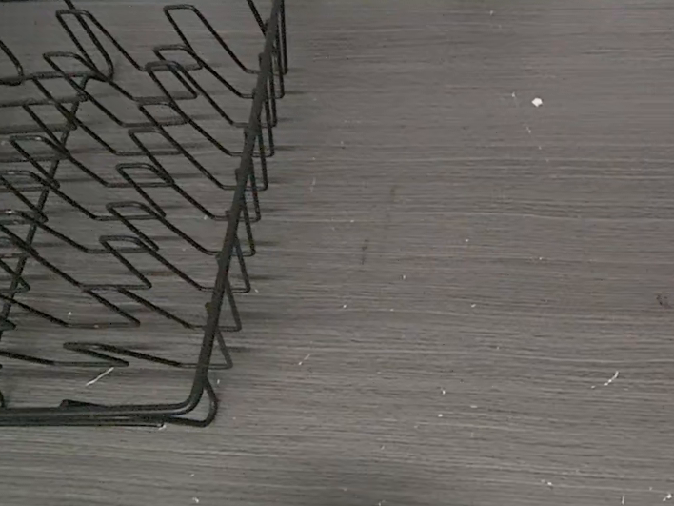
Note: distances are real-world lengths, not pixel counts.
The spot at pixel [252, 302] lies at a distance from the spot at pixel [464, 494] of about 19.5 centimetres.
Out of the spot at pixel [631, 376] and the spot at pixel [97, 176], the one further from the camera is the spot at pixel [97, 176].
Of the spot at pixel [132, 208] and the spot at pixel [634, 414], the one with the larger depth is the spot at pixel [132, 208].
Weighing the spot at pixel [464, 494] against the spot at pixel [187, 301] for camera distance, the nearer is the spot at pixel [464, 494].
